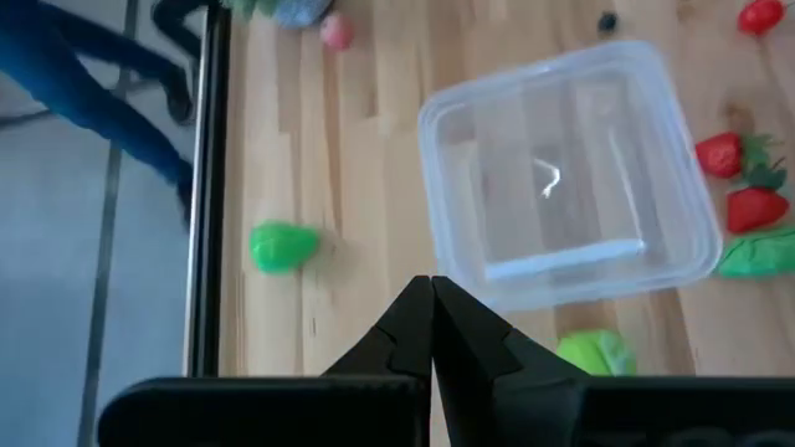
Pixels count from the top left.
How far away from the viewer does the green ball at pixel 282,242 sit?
About 14.4 in.
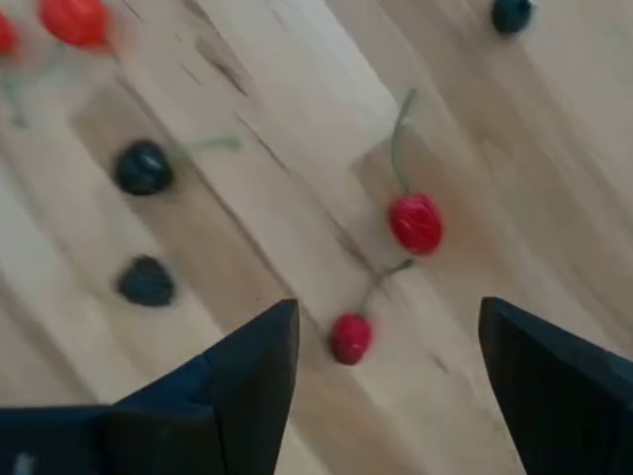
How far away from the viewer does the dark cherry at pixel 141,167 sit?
About 7.4 in.
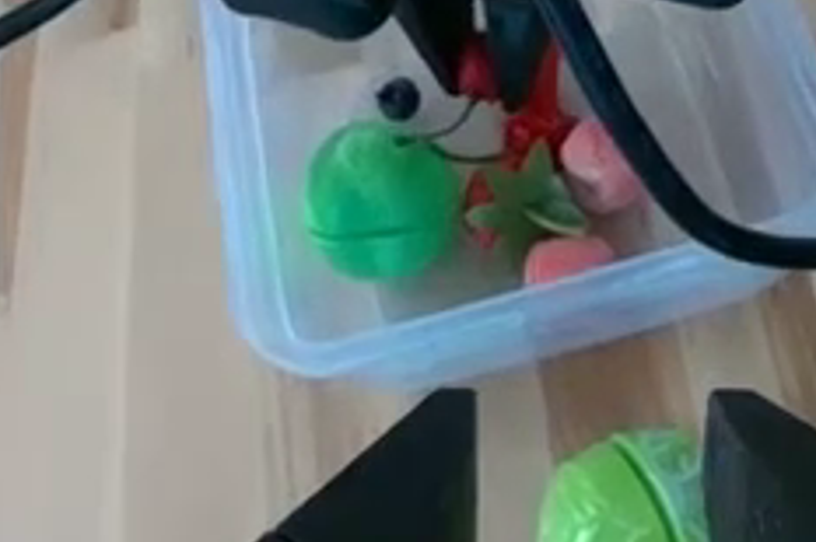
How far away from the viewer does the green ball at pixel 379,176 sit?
About 13.7 in.
